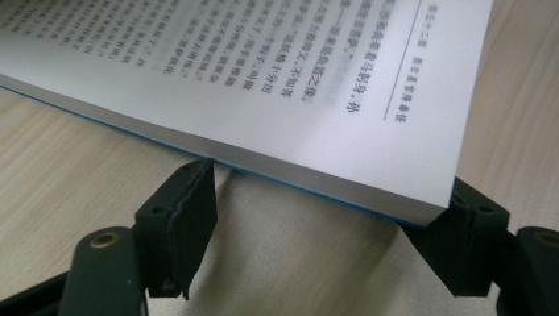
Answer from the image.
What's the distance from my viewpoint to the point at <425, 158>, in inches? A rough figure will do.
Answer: Approx. 3 inches.
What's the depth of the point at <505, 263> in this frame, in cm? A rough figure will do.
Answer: Approx. 6 centimetres.
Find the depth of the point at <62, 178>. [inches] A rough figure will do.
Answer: Approx. 5 inches.
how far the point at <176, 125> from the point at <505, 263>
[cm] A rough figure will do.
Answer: Approx. 9 centimetres.
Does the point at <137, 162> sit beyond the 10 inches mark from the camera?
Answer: Nope.
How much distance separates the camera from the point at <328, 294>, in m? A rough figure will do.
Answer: Approx. 0.10 metres.
